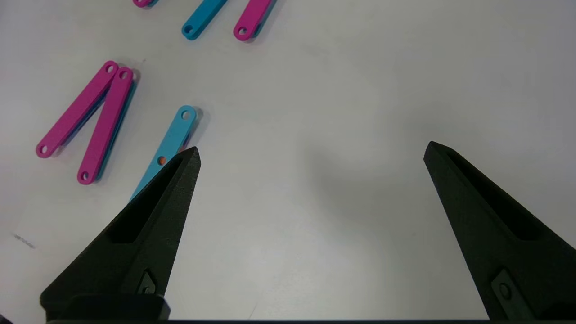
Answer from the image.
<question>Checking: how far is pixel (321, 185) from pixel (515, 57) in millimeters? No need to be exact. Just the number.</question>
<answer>199</answer>
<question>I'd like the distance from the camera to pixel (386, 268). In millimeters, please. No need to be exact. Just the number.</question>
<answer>239</answer>
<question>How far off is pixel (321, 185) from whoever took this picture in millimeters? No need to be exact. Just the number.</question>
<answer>260</answer>
